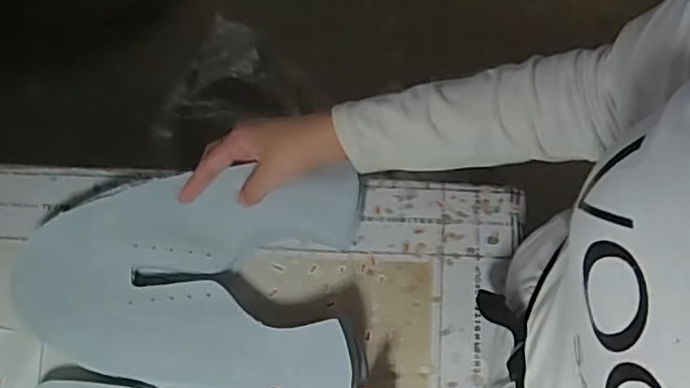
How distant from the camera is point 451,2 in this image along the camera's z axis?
5.088 feet

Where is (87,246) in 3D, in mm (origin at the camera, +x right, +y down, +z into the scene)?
(-213, 44, 539)

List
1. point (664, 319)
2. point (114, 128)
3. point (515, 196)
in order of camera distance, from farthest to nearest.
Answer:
point (114, 128)
point (515, 196)
point (664, 319)

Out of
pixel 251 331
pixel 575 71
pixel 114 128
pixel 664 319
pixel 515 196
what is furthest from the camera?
pixel 114 128

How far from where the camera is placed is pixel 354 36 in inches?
61.39

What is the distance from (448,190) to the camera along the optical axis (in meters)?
0.557

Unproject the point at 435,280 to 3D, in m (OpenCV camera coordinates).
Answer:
(0.077, 0.073, 0.527)

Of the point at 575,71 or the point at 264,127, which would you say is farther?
the point at 264,127

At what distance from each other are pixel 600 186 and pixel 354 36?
4.442ft

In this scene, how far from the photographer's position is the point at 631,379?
0.234 meters

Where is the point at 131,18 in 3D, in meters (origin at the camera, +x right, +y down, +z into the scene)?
(-0.563, -0.463, 1.753)

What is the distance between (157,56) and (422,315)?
1545mm

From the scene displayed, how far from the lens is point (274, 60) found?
110.3 cm

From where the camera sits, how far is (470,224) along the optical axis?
54.4cm

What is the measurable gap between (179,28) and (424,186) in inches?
56.24

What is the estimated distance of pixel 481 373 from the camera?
49.9cm

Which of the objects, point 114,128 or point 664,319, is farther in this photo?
point 114,128

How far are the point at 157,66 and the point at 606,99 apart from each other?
64.88 inches

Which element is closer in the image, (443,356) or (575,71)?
(575,71)

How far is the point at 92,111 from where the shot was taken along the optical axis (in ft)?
6.278

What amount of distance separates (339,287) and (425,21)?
1.154 meters

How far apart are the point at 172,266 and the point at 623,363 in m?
0.390

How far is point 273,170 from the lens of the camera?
0.505 meters
